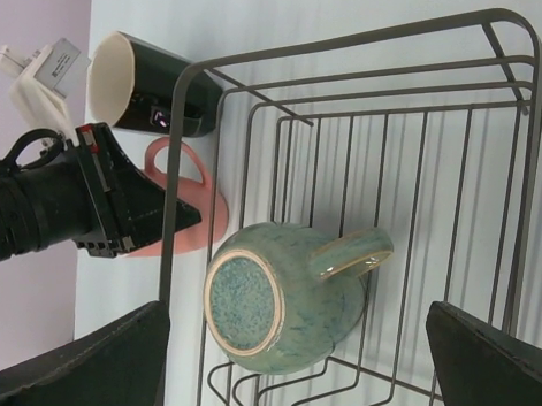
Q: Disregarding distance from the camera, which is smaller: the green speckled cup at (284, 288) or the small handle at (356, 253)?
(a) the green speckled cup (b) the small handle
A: (b) the small handle
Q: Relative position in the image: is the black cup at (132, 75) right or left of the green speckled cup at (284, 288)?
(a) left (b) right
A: (a) left
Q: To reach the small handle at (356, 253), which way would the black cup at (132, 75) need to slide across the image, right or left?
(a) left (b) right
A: (b) right
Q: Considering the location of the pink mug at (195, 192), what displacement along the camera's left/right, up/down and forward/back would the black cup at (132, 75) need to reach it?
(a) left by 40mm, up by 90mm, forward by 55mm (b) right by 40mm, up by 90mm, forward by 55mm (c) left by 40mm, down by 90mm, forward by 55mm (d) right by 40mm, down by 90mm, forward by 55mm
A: (d) right by 40mm, down by 90mm, forward by 55mm
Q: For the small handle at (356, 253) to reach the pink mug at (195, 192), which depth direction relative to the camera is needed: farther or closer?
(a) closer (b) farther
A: (b) farther
